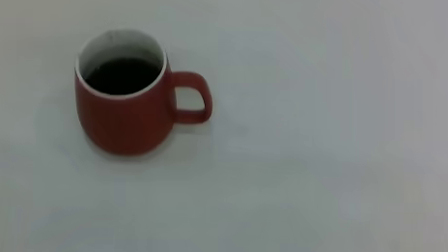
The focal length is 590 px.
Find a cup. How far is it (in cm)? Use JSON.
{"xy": [125, 110], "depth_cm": 50.3}
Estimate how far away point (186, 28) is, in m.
0.644
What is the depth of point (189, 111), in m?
0.571
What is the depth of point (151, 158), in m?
0.562
